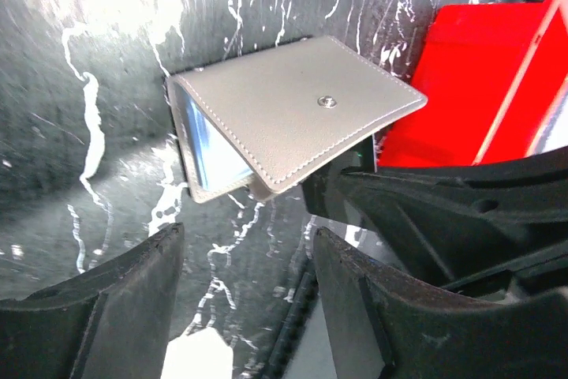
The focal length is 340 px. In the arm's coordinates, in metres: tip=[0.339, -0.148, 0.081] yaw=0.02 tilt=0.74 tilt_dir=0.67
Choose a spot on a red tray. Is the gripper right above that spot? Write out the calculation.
Red tray: at (506, 49)
Going straight down, the gripper lands at: (180, 181)
Gap right in the image ≈ 0.218 m
Gap up in the image ≈ 0.069 m
Image right, in the arm's axes = (cos(yaw), sin(yaw)) = (cos(0.02), sin(0.02)) = (1.000, 0.020)
Image up, in the arm's axes = (-sin(yaw), cos(yaw)) = (-0.020, 1.000)
Move = gap right * image right + gap up * image up = 0.218 * (1.000, 0.020) + 0.069 * (-0.020, 1.000) = (0.217, 0.073) m
Goal = tip + move = (0.339, -0.148) + (0.217, 0.073) = (0.556, -0.075) m
Length of the move = sqrt(0.217^2 + 0.073^2) = 0.229 m
Lined up (within 0.02 m)? 0.229 >= 0.02, so no
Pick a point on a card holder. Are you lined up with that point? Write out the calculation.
Card holder: at (289, 102)
Going straight down, the gripper lands at: (180, 181)
Gap right in the image ≈ 0.036 m
Gap up in the image ≈ 0.050 m
Image right, in the arm's axes = (cos(yaw), sin(yaw)) = (cos(0.02), sin(0.02)) = (1.000, 0.020)
Image up, in the arm's axes = (-sin(yaw), cos(yaw)) = (-0.020, 1.000)
Move = gap right * image right + gap up * image up = 0.036 * (1.000, 0.020) + 0.050 * (-0.020, 1.000) = (0.035, 0.051) m
Goal = tip + move = (0.339, -0.148) + (0.035, 0.051) = (0.374, -0.097) m
Length of the move = sqrt(0.035^2 + 0.051^2) = 0.062 m
Lined up (within 0.02 m)? 0.062 >= 0.02, so no
